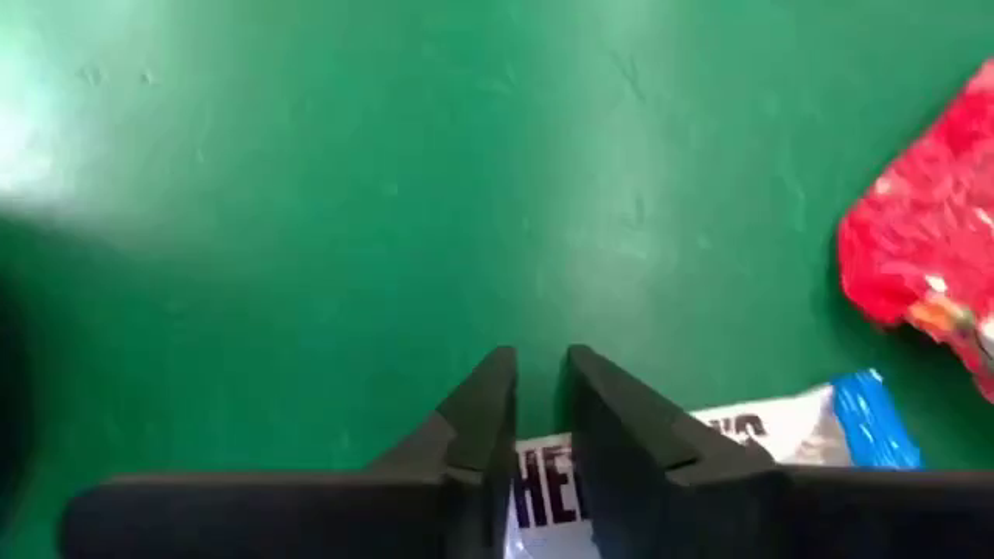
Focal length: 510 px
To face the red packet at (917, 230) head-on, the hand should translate 8 centimeters to the right and 3 centimeters up.
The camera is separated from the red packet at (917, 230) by 10 centimeters.
